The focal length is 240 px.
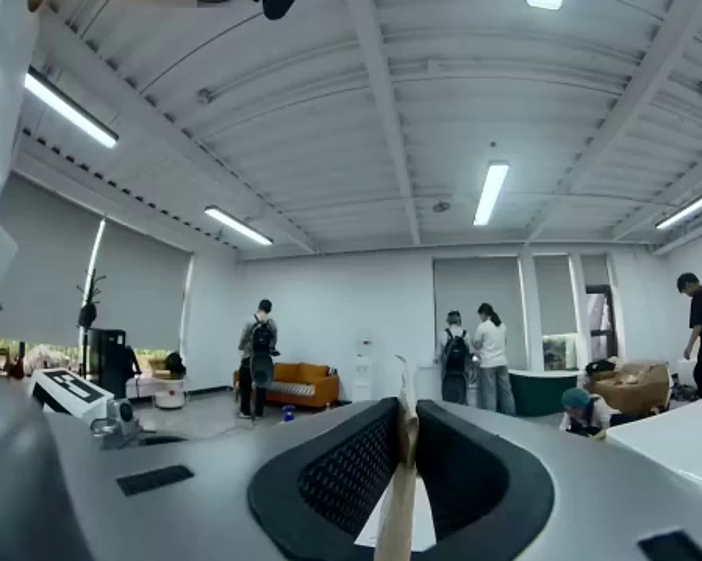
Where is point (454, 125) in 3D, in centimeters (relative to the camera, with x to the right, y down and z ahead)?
(80.7, -132.8, 165.2)

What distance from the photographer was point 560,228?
2859 mm

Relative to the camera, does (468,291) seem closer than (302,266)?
Yes

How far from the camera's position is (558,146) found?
4.891ft

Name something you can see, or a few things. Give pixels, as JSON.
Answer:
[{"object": "thin tan strip", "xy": [394, 539]}]

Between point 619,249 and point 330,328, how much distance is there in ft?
18.086

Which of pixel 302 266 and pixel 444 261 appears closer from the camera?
pixel 444 261

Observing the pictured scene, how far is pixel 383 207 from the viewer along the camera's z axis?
10.085 feet

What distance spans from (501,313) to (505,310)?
0.322ft

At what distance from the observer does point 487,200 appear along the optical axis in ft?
6.775

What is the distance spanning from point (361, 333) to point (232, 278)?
9.807 feet

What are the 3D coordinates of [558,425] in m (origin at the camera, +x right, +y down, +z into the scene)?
(2.347, 1.769, 1.811)

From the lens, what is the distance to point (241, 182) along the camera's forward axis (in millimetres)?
2712

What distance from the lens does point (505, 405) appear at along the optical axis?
7.614 ft

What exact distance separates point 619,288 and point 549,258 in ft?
4.722

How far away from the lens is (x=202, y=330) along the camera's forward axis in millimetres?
4173

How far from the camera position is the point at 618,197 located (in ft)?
5.411

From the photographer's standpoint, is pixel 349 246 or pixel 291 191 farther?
pixel 349 246
